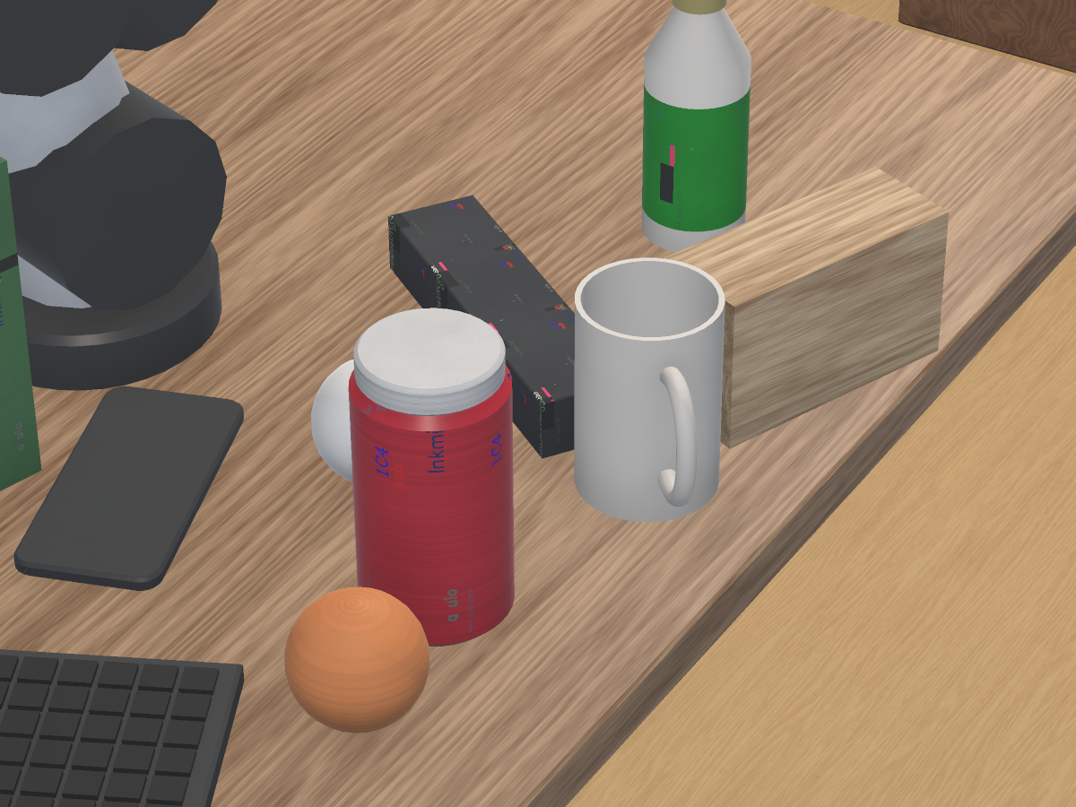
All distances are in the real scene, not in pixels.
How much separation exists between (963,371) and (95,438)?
148.6 centimetres

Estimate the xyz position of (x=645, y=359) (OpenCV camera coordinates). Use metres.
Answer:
(0.052, -0.021, 1.626)

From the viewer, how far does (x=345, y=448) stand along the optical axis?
5.482ft

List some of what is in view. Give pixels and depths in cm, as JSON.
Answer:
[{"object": "ball", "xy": [357, 659], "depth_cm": 151.1}, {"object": "box", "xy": [502, 294], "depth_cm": 178.8}]

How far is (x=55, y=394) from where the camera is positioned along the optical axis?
1776 millimetres

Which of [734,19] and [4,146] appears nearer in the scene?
[4,146]

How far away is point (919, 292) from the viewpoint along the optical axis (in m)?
1.771

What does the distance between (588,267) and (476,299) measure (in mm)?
110

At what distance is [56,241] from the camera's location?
171.1cm

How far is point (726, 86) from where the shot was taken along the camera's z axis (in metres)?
1.826

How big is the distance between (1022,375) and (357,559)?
5.144ft

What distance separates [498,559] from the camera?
1.586 m

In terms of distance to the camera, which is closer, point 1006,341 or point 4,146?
point 4,146

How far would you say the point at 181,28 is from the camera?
1.803 metres

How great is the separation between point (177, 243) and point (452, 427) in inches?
11.92

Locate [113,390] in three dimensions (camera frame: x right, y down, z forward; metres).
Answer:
(-0.222, -0.007, 1.764)

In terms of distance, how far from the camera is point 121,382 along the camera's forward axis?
1776mm

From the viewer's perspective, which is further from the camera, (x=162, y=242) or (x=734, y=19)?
(x=734, y=19)
